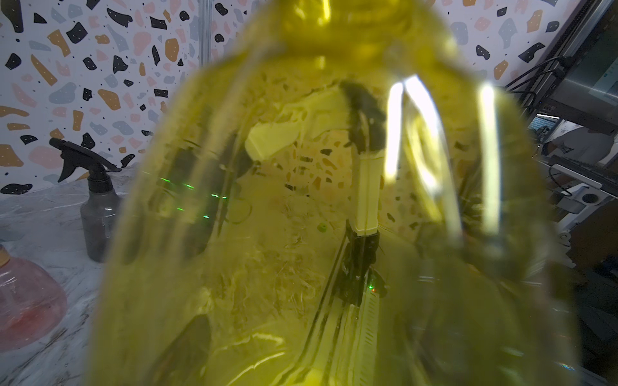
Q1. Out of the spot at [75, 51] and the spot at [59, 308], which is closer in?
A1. It looks like the spot at [59, 308] is nearer.

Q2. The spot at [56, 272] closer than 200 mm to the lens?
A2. no

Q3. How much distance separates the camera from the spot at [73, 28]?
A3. 498 mm from the camera.

